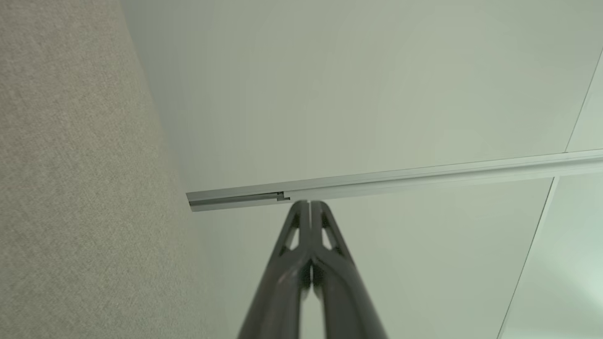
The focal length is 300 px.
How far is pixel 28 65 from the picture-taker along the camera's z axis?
165 mm

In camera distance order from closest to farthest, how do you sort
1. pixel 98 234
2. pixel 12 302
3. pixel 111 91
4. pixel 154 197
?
pixel 12 302
pixel 98 234
pixel 111 91
pixel 154 197

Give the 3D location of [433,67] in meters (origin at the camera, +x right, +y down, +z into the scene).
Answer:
(0.239, -0.185, 0.540)

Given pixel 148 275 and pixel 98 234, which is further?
pixel 148 275

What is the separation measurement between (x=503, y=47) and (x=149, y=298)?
2.106 feet

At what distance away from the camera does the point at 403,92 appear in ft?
1.84

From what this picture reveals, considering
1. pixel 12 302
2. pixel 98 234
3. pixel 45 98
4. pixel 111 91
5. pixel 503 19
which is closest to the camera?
pixel 12 302

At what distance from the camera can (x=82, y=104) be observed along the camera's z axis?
20.5cm

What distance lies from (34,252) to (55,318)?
40mm

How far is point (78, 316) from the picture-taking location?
0.611 feet

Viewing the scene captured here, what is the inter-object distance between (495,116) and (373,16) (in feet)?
1.02

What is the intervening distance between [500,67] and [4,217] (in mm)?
673

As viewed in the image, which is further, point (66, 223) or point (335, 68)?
point (335, 68)

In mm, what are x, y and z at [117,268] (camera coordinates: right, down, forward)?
(-135, 73, 227)

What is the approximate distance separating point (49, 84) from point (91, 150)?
0.161ft

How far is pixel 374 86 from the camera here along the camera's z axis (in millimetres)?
557

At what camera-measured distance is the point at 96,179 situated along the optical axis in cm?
21.3

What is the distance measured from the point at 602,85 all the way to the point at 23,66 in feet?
2.75

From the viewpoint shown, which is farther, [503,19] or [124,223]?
[503,19]

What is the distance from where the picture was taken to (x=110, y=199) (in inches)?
8.93

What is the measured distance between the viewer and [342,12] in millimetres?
503

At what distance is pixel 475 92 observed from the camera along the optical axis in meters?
0.56

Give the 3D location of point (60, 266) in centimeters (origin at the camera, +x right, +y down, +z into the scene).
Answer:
(-13.8, 5.6, 17.6)
